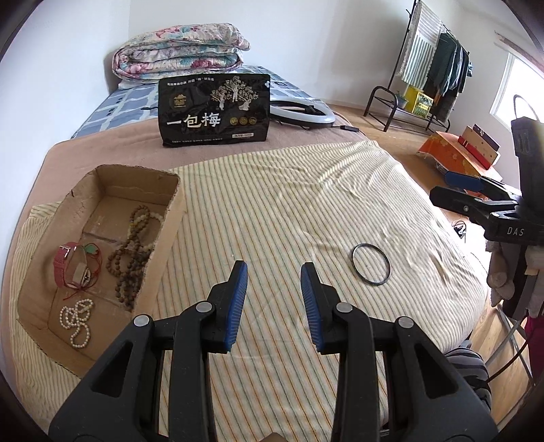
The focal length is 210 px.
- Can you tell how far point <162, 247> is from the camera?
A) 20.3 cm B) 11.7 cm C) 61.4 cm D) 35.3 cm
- A
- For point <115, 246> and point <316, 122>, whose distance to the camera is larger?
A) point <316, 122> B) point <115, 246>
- A
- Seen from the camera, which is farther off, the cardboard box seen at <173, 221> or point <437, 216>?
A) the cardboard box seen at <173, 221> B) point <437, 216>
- B
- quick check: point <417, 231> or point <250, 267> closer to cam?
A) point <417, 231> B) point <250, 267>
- B
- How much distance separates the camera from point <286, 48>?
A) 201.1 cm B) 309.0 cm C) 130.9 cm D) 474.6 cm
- C
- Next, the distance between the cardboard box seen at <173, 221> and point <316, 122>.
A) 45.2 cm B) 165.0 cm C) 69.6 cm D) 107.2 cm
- A
